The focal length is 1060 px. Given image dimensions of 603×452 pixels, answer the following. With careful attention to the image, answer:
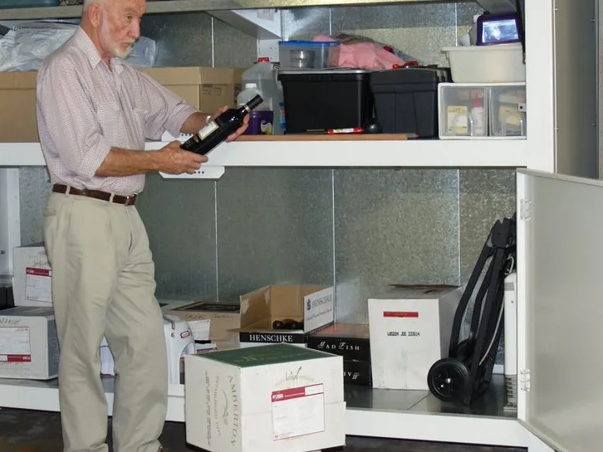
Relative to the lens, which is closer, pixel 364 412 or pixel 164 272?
pixel 364 412

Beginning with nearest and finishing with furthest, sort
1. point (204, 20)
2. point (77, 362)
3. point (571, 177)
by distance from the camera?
1. point (571, 177)
2. point (77, 362)
3. point (204, 20)

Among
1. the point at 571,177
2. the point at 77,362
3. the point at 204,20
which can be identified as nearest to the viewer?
the point at 571,177

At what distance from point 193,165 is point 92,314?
0.67m

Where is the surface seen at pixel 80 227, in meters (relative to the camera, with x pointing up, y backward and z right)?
(-0.01, -3.90, -0.82)

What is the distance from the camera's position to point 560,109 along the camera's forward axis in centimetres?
386

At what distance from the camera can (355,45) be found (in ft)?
14.1

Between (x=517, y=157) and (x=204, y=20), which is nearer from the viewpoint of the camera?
(x=517, y=157)

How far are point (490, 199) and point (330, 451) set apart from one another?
130cm

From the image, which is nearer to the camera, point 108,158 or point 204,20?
point 108,158

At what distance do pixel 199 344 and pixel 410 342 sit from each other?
0.95m

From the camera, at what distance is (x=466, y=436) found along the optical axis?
3.99m

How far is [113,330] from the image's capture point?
4088 millimetres

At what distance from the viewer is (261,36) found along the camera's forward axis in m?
4.97

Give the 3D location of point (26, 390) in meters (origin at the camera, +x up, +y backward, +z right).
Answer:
(-0.71, -4.61, -1.19)

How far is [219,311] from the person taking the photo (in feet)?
15.6

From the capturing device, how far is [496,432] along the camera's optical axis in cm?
396

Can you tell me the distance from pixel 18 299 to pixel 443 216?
2051mm

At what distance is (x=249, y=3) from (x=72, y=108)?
3.04 feet

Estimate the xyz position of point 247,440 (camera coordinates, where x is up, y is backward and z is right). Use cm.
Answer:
(-65, -327, -16)

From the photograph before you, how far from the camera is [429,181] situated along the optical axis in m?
4.81

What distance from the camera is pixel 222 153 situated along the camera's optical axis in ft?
13.7

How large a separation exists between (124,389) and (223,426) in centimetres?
83
